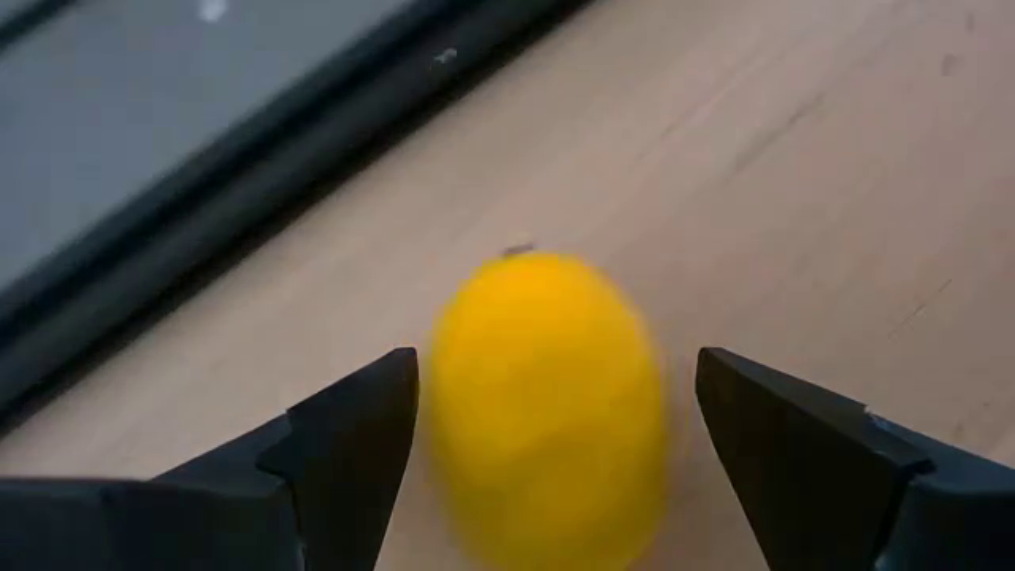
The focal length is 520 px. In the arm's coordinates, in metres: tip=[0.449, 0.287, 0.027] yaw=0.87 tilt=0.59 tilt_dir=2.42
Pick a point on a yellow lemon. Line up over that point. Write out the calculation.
Yellow lemon: at (546, 403)
Going straight down, the gripper lands at: (557, 381)
Offset right in the picture ≈ -0.003 m
Offset up in the picture ≈ -0.005 m
Picture right, in the arm's axes = (cos(yaw), sin(yaw)) = (cos(0.87), sin(0.87)) = (0.645, 0.764)
Picture up, in the arm's axes = (-sin(yaw), cos(yaw)) = (-0.764, 0.645)
Move = offset right × picture right + offset up × picture up = -0.003 × (0.645, 0.764) + (-0.005) × (-0.764, 0.645) = (0.002, -0.006) m
Target = tip + move = (0.449, 0.287) + (0.002, -0.006) = (0.451, 0.281) m
Length of the move = √(0.002² + (-0.006)²) = 0.006 m
Already lined up (within 0.02 m)? 0.006 < 0.02, so yes
